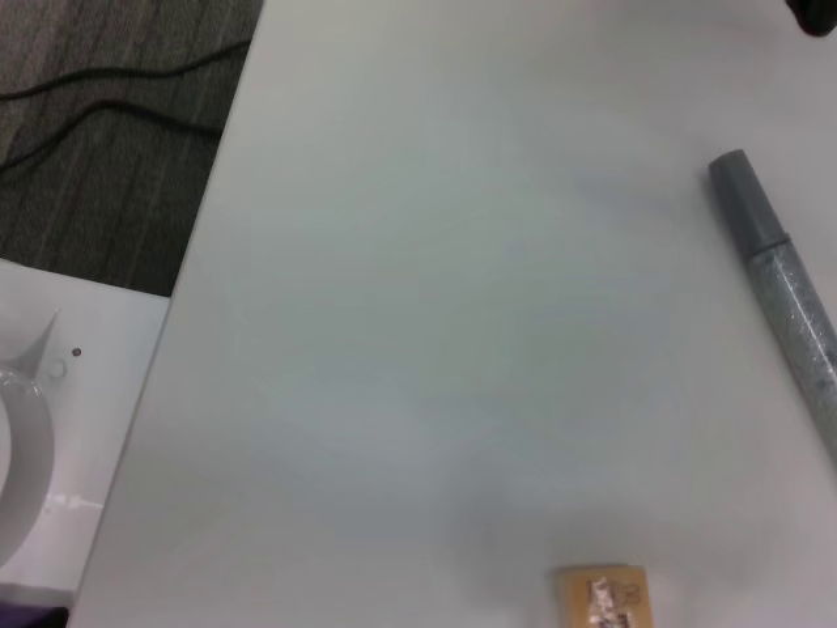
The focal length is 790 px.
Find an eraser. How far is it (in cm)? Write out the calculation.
Position in the image: (602, 595)
Endpoints: (556, 596), (649, 596)
Span in pixels = 649 - 556 = 93 px
Real span ≈ 2.5 cm
Distance = focal length · real span / span in pixels = 790 · 2.5 / 93 = 21.2 cm
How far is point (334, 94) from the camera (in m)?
0.258
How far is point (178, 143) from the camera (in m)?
1.145
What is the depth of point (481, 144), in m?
0.258
